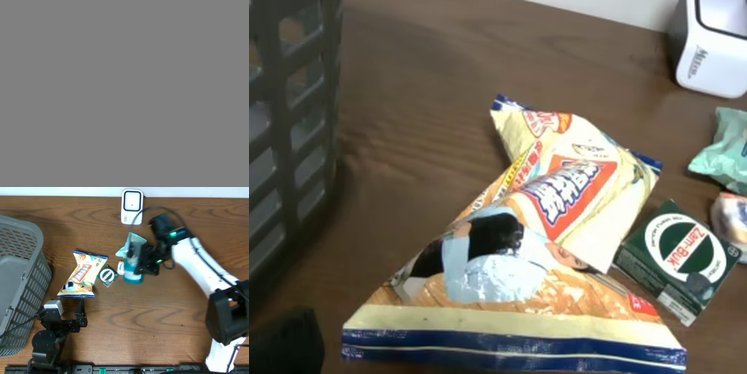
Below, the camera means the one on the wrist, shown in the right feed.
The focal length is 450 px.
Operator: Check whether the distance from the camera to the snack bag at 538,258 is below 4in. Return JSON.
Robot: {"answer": false}
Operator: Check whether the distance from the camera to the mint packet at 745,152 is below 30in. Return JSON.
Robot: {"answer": true}
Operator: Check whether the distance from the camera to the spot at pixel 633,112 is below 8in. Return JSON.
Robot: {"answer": false}
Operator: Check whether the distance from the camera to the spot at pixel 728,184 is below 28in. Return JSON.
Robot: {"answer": true}
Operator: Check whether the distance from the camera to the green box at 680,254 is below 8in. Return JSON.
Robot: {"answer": false}
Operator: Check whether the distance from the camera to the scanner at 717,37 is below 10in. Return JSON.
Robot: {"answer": false}
